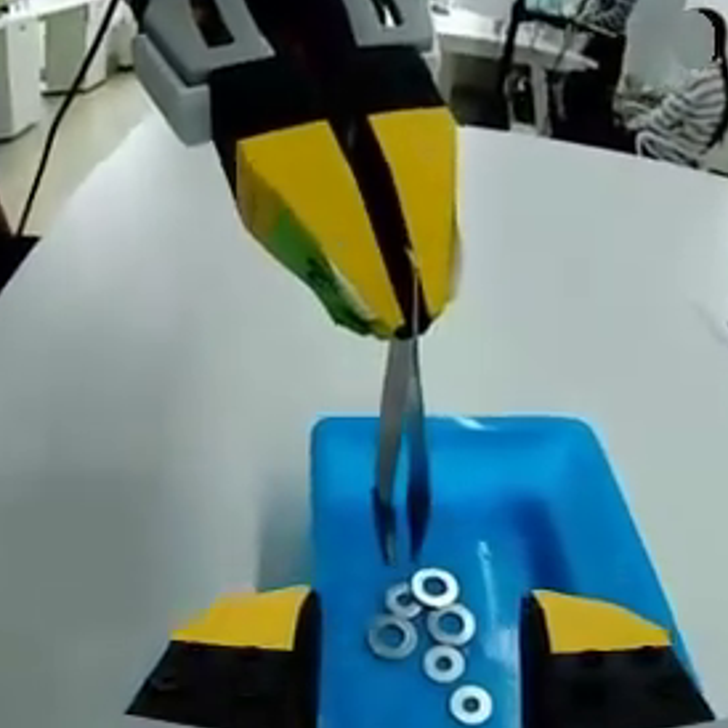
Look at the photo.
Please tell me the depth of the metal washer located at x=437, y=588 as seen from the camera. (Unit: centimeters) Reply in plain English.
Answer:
Relative to the camera, the metal washer located at x=437, y=588 sits at a depth of 22.1 centimetres.
